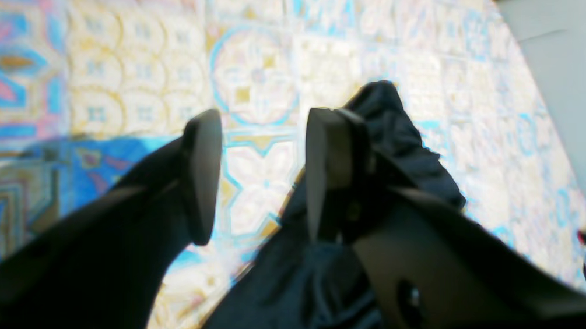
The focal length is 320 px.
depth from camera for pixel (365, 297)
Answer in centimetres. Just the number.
28.0
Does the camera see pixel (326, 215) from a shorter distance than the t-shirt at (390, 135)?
yep
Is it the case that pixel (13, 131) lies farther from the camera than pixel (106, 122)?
nope
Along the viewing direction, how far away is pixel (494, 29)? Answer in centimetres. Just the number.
58.8
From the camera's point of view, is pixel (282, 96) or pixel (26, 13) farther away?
pixel (282, 96)
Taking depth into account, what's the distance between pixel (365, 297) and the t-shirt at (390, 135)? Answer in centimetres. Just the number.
15.8
